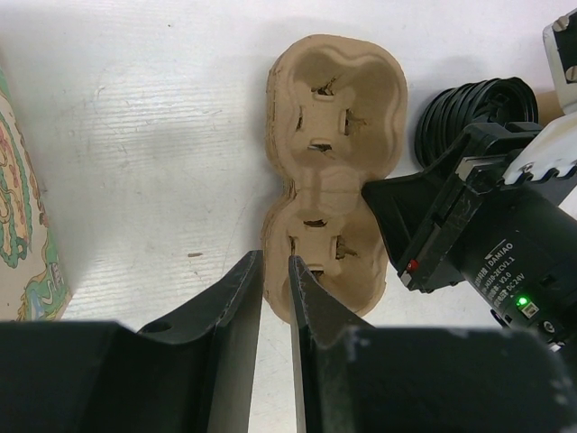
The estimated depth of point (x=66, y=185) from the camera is 26.9cm.
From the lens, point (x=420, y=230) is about 20.1cm away.
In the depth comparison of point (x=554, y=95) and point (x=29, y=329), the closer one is point (x=29, y=329).
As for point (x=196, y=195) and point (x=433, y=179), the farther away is point (x=196, y=195).
